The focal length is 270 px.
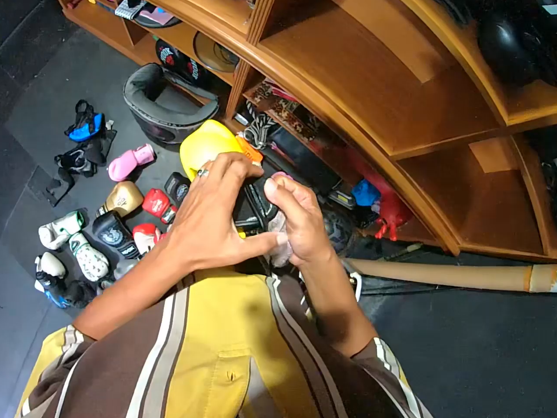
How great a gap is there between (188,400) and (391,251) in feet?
3.924

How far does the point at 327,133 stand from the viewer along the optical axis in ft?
3.227

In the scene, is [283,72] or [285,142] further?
[285,142]

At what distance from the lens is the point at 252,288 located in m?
0.358

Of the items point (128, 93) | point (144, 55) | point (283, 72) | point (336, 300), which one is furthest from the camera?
point (144, 55)

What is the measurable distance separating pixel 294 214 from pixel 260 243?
0.178ft

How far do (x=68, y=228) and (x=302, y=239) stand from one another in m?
1.376

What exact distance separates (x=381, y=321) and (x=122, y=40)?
1918 mm

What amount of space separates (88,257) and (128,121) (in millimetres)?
786

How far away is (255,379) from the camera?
20.2 cm

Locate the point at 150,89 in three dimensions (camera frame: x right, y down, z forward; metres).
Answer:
(-0.633, -0.606, 1.141)

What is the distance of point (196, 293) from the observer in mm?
324

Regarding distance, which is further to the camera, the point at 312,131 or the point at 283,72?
the point at 312,131

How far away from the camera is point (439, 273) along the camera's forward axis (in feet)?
2.977

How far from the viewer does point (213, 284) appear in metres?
0.348

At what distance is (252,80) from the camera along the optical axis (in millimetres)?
973

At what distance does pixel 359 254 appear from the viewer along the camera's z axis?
1.553 meters

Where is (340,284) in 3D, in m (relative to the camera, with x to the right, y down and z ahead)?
(0.087, 0.102, 0.351)

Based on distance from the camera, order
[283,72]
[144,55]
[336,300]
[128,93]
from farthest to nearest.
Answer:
[144,55] > [128,93] > [283,72] > [336,300]

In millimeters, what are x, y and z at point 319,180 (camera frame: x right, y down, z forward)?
(211, -140, 1354)

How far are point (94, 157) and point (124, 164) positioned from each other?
0.240 metres

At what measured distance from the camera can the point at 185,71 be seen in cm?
113.1

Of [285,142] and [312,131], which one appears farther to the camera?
[285,142]
